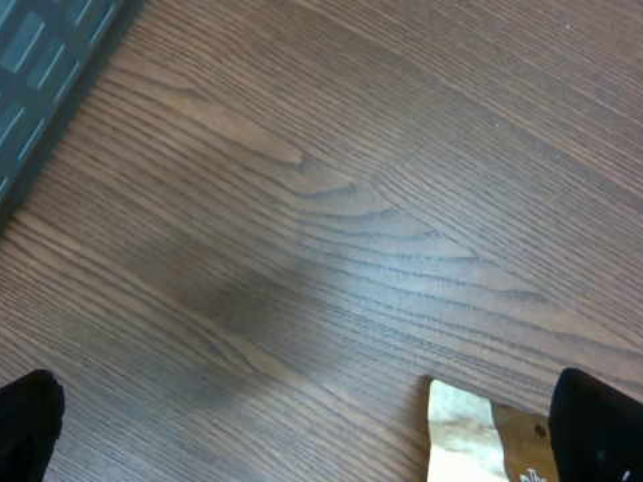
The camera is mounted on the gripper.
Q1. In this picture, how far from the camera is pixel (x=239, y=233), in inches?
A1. The camera is 11.0 inches from pixel (x=239, y=233).

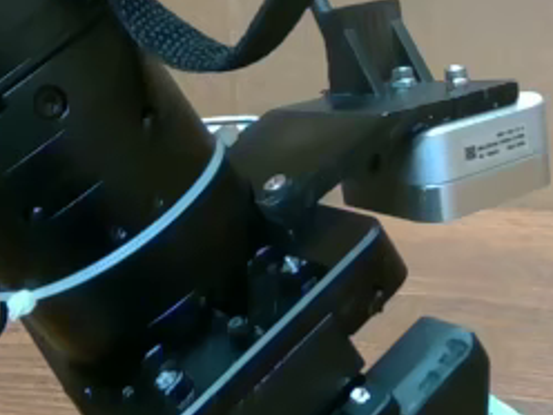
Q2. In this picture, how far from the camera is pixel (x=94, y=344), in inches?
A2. The camera is 5.5 inches from pixel (x=94, y=344).

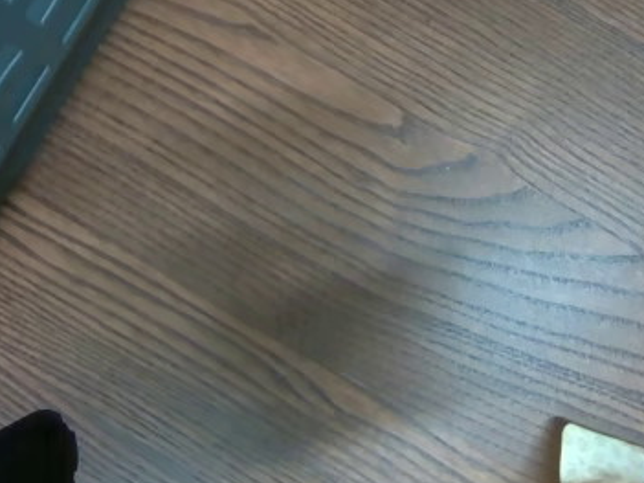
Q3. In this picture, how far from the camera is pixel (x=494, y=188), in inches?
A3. The camera is 11.0 inches from pixel (x=494, y=188).

